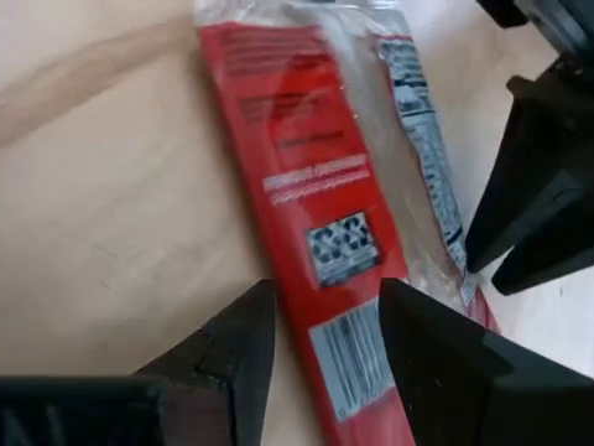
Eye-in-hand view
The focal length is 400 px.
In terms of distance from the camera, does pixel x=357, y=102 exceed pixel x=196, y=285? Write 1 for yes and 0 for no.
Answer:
1
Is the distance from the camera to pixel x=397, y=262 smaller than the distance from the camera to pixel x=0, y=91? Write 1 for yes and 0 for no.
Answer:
0
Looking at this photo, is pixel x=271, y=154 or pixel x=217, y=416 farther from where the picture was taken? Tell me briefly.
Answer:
Pixel x=271, y=154 is more distant.
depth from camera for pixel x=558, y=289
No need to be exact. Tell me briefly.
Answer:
229 millimeters, roughly.
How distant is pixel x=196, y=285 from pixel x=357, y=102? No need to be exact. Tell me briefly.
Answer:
About 79 millimeters.
